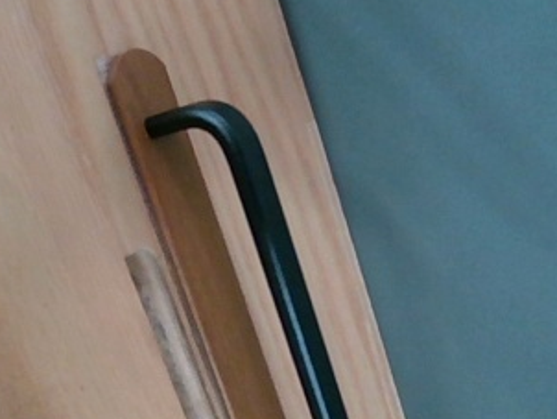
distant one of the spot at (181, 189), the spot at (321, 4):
The spot at (321, 4)
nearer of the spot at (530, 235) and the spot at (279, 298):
The spot at (279, 298)
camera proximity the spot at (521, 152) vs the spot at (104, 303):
The spot at (104, 303)
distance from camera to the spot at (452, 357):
14.0 in
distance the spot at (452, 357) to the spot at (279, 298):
6.5 in
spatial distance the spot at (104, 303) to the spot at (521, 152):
7.8 in
